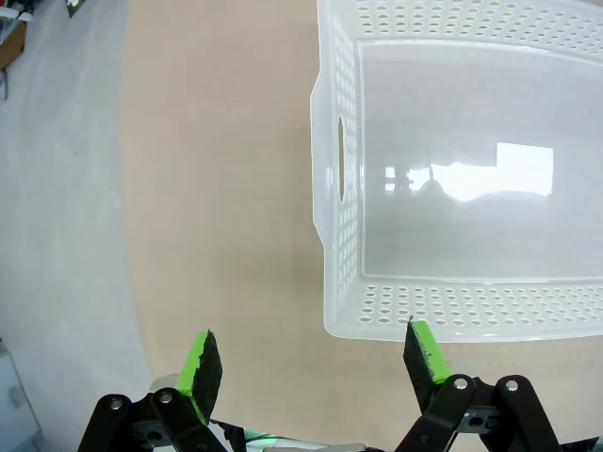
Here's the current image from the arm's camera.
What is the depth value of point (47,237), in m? 1.61
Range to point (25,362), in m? 2.08
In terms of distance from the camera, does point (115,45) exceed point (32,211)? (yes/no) No
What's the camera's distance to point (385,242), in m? 0.26
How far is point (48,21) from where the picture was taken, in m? 1.36
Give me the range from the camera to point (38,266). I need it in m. 1.70
